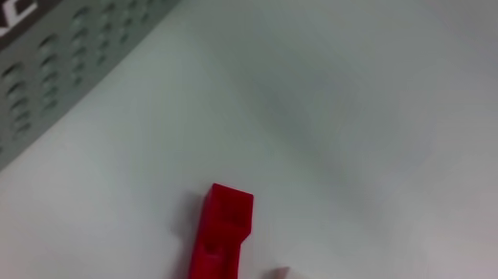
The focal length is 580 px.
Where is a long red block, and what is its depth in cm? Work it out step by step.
Location: (224, 226)
Edge pixels: (191, 256), (237, 265)
Size in pixels = sqrt((237 - 191)**2 + (265 - 256)**2) = 47 px
Real size ~ 1.6 cm
Distance = focal length * real size / size in pixels = 580 * 1.6 / 47 = 19.7 cm
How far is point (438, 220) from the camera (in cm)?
22.8
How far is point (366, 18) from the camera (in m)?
0.248
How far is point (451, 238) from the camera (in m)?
0.227
